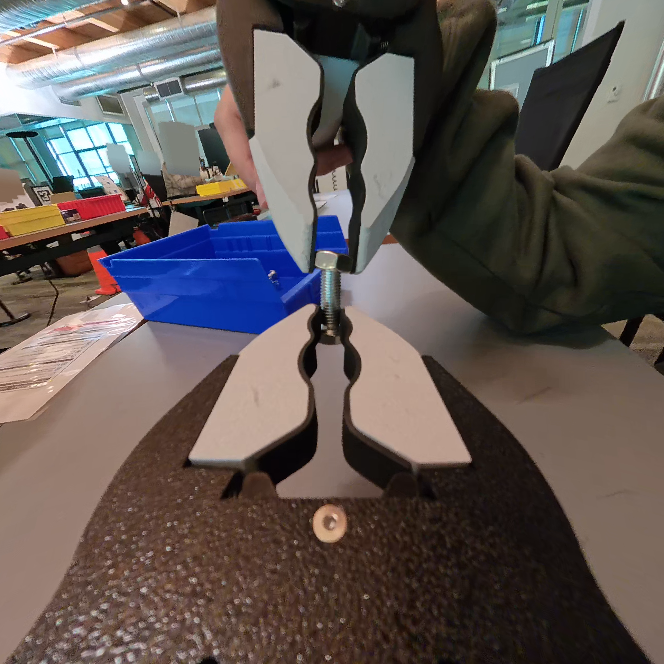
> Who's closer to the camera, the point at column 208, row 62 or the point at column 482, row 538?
The point at column 482, row 538, it seems.
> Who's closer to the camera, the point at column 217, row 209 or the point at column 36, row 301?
The point at column 217, row 209, it seems.
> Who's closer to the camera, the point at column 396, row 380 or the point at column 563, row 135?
The point at column 396, row 380, it seems.
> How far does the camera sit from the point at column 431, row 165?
Its depth is about 19.1 cm.
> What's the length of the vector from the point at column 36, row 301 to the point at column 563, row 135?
441.4 cm or so.
